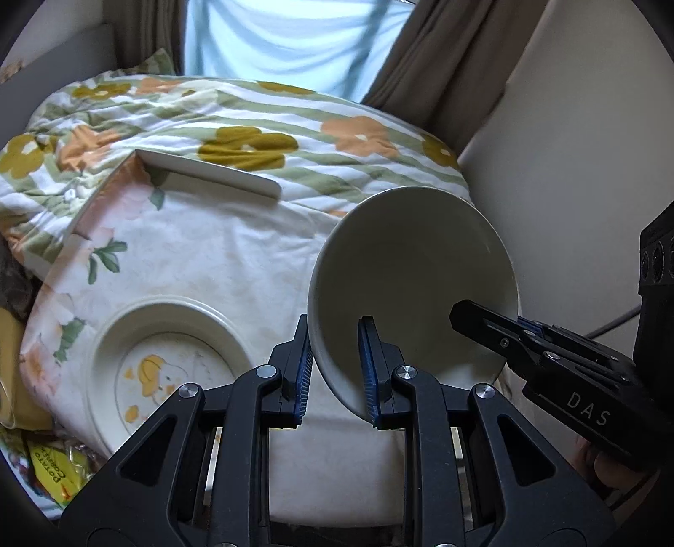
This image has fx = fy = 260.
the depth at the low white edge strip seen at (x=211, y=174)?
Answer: 32 cm
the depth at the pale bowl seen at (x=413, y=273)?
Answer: 15 cm
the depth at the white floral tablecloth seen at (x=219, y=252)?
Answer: 29 cm
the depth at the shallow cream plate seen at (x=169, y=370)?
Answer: 18 cm
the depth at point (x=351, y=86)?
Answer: 117 cm
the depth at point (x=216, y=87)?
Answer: 77 cm
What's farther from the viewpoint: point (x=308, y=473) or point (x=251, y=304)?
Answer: Point (x=251, y=304)
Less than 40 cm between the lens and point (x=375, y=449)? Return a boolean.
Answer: True
